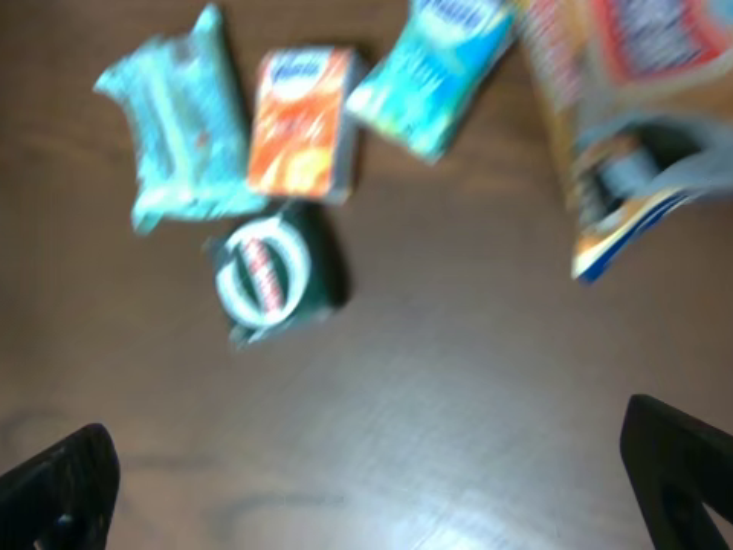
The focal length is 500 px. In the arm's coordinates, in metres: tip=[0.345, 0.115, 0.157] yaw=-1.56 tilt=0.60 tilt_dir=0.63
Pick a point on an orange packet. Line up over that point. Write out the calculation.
Orange packet: pixel (303, 145)
Spot straight below the gripper: (477, 357)
Error right in the picture ≈ -0.080 m
Error up in the picture ≈ 0.106 m
Picture right, in the arm's axes = (cos(yaw), sin(yaw)) = (cos(-1.56), sin(-1.56)) = (0.011, -1.000)
Picture up, in the arm's axes = (-sin(yaw), cos(yaw)) = (1.000, 0.011)
Move = error right × picture right + error up × picture up = -0.080 × (0.011, -1.000) + 0.106 × (1.000, 0.011) = (0.105, 0.081) m
New position = tip + move = (0.345, 0.115) + (0.105, 0.081) = (0.450, 0.196) m
Distance to move = √(0.105² + 0.081²) = 0.133 m
Lined up already (within 0.02 m)? 0.133 ≥ 0.02, so no
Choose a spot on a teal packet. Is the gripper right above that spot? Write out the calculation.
Teal packet: pixel (411, 98)
Spot straight below the gripper: (477, 357)
Error right in the picture ≈ -0.023 m
Error up in the picture ≈ 0.120 m
Picture right, in the arm's axes = (cos(yaw), sin(yaw)) = (cos(-1.56), sin(-1.56)) = (0.011, -1.000)
Picture up, in the arm's axes = (-sin(yaw), cos(yaw)) = (1.000, 0.011)
Move = error right × picture right + error up × picture up = -0.023 × (0.011, -1.000) + 0.120 × (1.000, 0.011) = (0.120, 0.024) m
New position = tip + move = (0.345, 0.115) + (0.120, 0.024) = (0.465, 0.139) m
Distance to move = √(0.120² + 0.024²) = 0.122 m
Lined up (within 0.02 m)? 0.122 ≥ 0.02, so no
